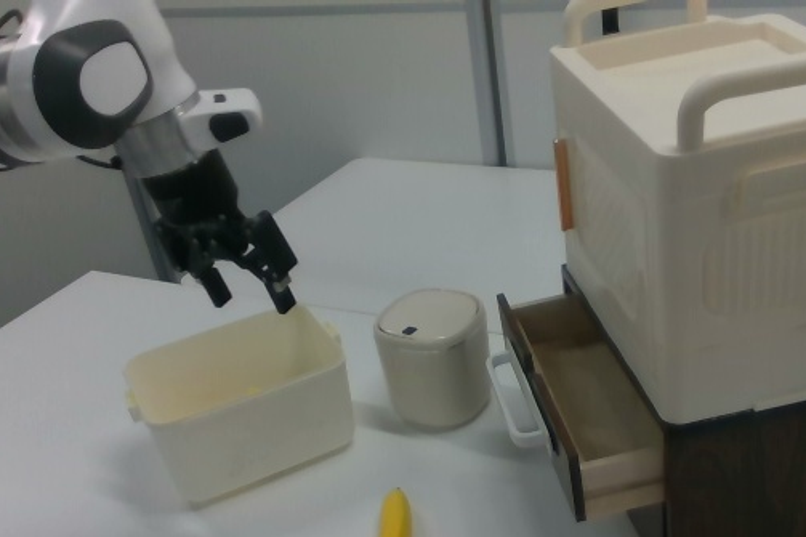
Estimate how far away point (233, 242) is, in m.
0.910
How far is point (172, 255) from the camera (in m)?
0.974
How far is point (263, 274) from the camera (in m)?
0.918
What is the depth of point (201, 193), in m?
0.871
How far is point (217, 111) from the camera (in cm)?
84.1
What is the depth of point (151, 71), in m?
0.804
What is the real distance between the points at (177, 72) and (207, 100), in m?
0.036
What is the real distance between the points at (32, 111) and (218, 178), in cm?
18.9
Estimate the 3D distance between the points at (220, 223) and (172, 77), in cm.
13.6
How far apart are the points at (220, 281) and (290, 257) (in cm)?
12.2
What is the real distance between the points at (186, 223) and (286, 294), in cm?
11.3
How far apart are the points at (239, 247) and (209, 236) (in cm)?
3.3
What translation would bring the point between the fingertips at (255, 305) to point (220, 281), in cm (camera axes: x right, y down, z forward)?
-4.0, -2.6, 1.6
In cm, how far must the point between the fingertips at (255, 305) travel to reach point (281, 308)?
5.1
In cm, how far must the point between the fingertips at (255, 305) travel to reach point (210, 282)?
5.2
